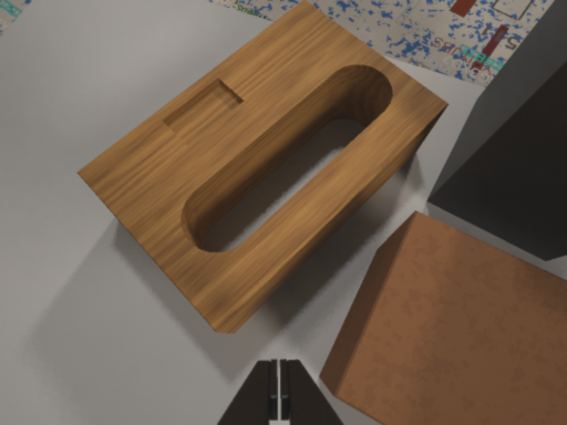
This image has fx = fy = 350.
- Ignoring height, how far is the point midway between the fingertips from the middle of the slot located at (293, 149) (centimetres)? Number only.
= 8.9
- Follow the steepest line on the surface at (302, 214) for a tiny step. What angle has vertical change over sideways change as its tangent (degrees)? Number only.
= 0
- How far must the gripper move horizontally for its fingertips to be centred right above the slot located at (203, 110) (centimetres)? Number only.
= 11.6
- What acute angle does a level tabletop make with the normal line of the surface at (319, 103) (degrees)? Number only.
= 0
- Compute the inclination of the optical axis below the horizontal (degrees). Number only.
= 71
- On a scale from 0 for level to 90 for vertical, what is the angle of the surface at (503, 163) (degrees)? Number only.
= 90
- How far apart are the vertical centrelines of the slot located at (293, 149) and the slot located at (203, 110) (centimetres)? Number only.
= 4.7
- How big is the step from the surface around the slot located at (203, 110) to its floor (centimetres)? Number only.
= 0.4
